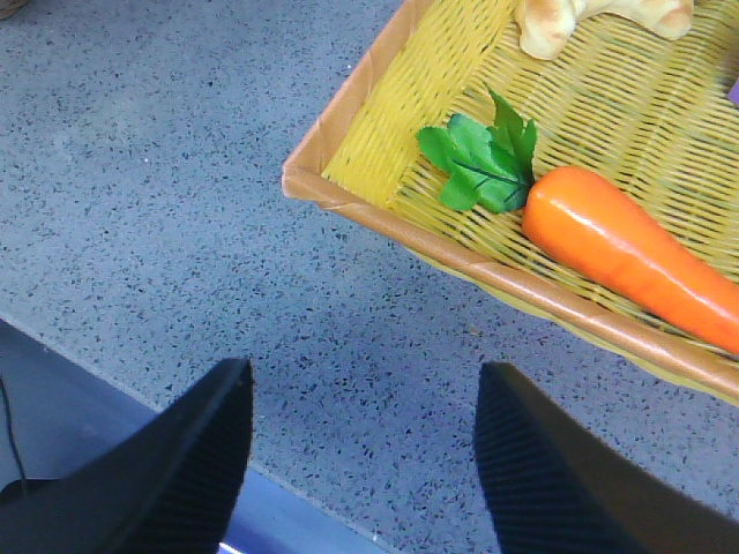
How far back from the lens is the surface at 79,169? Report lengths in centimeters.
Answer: roughly 30.5 cm
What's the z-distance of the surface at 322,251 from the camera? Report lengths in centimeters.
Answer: roughly 28.7 cm
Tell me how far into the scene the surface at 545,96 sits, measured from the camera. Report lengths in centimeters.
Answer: roughly 32.6 cm
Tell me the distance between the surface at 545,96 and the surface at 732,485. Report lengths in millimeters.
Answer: roughly 214 mm
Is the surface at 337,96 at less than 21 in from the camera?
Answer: yes
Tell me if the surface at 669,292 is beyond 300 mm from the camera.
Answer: no
